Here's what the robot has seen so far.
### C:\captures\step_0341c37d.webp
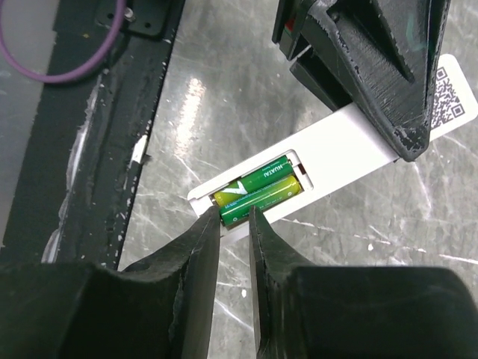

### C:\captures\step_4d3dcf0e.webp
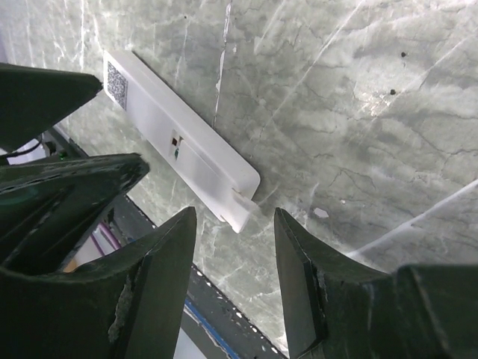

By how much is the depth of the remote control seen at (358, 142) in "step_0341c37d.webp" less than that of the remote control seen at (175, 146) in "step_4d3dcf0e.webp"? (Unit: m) 0.044 m.
